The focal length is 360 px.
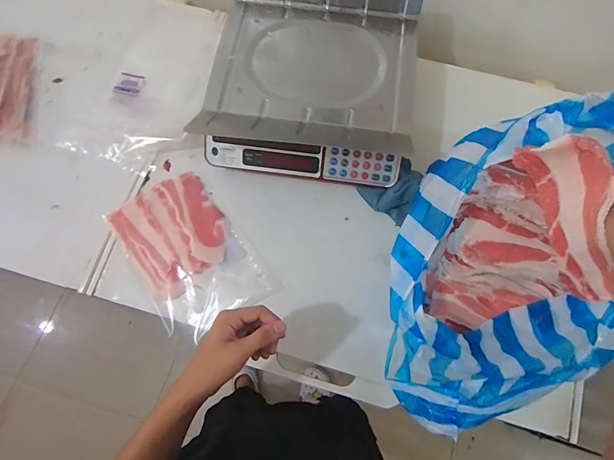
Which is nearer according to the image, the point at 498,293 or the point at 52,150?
the point at 498,293

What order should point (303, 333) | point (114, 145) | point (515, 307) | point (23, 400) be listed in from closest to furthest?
point (515, 307)
point (303, 333)
point (114, 145)
point (23, 400)

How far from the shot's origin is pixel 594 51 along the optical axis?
0.682m

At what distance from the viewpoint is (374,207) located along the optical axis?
0.647 metres

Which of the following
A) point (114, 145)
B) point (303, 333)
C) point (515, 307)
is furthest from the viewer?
point (114, 145)

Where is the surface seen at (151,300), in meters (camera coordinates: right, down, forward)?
(-0.264, 0.120, 0.627)

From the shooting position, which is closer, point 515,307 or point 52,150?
point 515,307

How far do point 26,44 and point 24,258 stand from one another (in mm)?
480

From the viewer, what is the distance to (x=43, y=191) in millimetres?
717

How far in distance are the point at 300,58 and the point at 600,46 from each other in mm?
583

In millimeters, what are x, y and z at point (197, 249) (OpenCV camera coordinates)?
(-190, 34, 638)

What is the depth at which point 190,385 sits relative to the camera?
42.2cm

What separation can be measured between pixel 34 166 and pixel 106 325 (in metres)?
1.202

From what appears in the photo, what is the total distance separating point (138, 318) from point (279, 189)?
1372 millimetres

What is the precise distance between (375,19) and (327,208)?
358mm

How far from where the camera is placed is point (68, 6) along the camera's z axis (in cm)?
87.6

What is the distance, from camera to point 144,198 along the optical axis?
677mm

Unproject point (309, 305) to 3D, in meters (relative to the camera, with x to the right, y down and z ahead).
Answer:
(0.007, 0.131, 0.626)

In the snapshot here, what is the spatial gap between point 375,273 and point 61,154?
2.095 feet

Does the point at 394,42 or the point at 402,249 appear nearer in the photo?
the point at 402,249

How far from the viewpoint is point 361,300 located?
62.0 cm

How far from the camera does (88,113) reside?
0.732 m

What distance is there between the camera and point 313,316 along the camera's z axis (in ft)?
2.039
